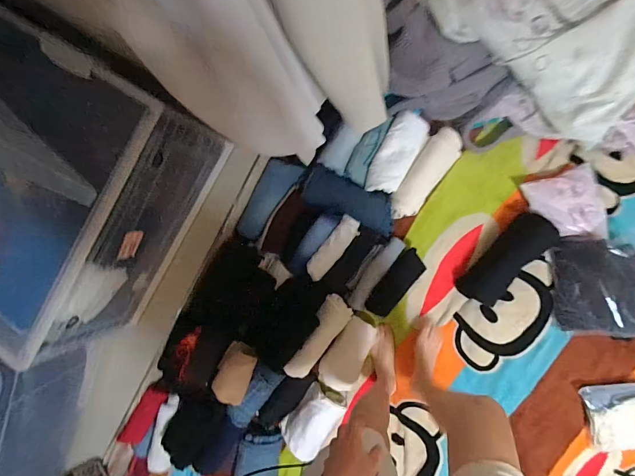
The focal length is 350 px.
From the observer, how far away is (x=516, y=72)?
0.879 m

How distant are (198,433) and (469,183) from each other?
3.978ft

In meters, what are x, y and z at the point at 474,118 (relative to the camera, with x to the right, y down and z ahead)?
(0.449, -0.343, 0.994)

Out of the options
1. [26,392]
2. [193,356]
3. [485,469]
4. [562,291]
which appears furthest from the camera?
[193,356]

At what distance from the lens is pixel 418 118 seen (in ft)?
3.304

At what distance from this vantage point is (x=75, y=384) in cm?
104.8

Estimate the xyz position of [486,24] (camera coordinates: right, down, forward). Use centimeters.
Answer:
(38.3, -48.2, 78.3)

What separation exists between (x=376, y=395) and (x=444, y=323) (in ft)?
1.029

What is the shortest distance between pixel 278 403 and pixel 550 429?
0.846 metres

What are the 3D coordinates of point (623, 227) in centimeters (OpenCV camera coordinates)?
(85.1, -2.9, 95.5)

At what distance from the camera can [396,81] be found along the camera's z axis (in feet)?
3.089

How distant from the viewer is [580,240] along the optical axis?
0.954 m

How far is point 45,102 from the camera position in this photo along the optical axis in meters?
0.851

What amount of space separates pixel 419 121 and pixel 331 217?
38.1 cm

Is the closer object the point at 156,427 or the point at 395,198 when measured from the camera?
the point at 395,198

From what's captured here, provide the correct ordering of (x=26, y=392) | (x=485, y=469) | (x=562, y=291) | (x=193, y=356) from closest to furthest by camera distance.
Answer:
(x=485, y=469)
(x=26, y=392)
(x=562, y=291)
(x=193, y=356)

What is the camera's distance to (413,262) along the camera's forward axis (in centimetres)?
109.3

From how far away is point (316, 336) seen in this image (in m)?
1.094

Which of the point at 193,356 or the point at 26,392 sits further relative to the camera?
the point at 193,356

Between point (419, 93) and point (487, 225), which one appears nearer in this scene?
point (419, 93)

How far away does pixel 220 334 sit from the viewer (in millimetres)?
1126

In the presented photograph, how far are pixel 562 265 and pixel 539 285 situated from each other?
8.7 cm

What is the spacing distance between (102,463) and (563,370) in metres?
1.490
